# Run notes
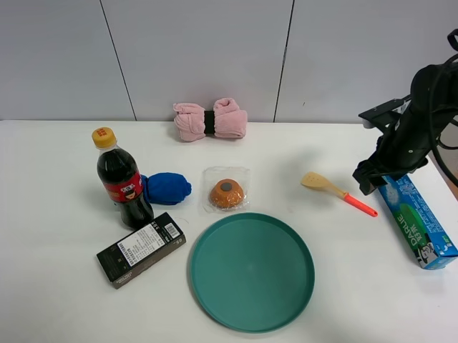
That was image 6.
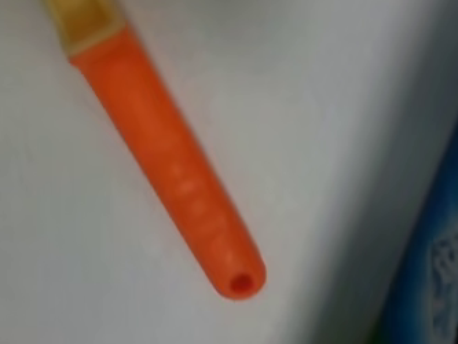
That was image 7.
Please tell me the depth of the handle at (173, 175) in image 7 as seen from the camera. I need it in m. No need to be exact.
around 0.19 m
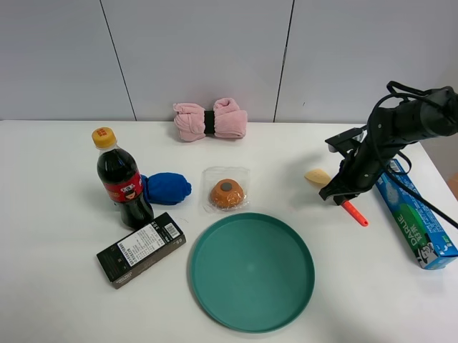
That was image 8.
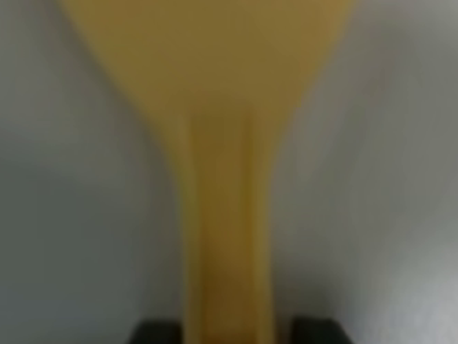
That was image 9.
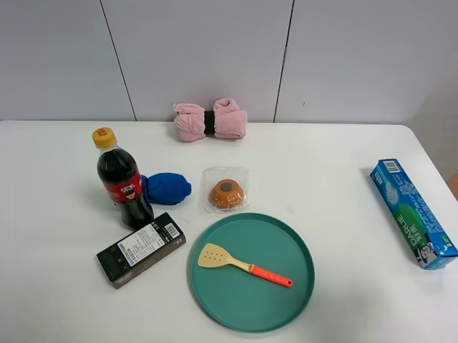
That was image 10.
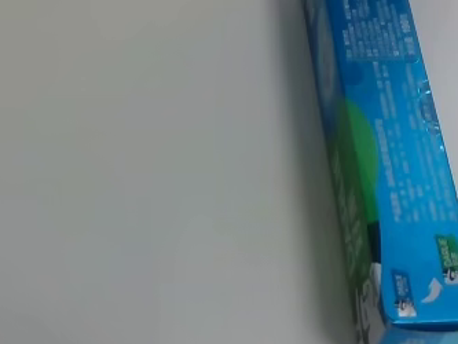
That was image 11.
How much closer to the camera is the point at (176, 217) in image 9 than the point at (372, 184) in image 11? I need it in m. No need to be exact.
0.25 m
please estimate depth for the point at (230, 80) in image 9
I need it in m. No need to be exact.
around 0.10 m
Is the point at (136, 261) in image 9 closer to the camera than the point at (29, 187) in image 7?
yes
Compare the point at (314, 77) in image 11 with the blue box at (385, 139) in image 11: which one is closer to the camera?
the blue box at (385, 139) in image 11
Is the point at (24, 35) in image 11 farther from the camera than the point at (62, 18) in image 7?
yes
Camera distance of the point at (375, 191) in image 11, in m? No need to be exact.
around 0.36 m
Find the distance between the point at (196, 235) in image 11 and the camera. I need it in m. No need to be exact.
around 0.41 m
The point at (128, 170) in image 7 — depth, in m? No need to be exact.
around 0.20 m
